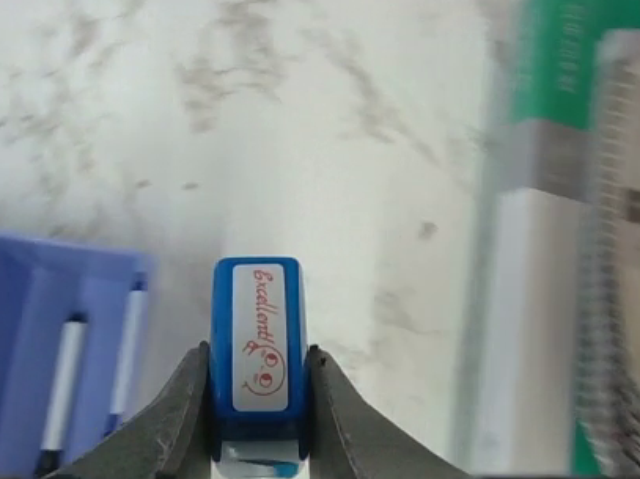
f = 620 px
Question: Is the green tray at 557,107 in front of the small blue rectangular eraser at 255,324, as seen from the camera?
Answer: no

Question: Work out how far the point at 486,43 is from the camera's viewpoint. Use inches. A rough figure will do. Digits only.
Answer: 16

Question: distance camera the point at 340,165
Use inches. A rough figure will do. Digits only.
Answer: 15

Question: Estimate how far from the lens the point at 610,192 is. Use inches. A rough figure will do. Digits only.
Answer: 14

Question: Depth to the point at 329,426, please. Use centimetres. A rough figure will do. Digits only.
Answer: 10

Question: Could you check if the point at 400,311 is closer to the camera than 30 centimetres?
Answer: no

